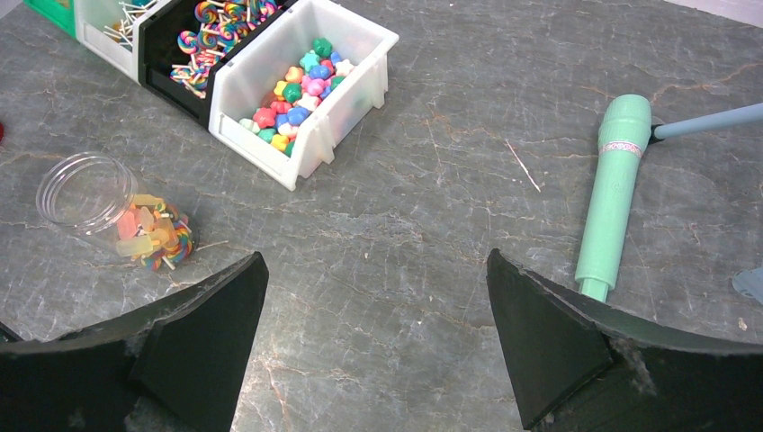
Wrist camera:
lateral correction for the mint-green cylindrical handle near (x=626, y=123):
right
the mint-green cylindrical handle near (x=626, y=123) depth along approach from the gripper tips (millimetres):
224
depth at the white plastic bin near (x=372, y=40) (millimetres):
401
side offset from the fingertips to the white plastic bin near (x=372, y=40) (millimetres):
left by 6
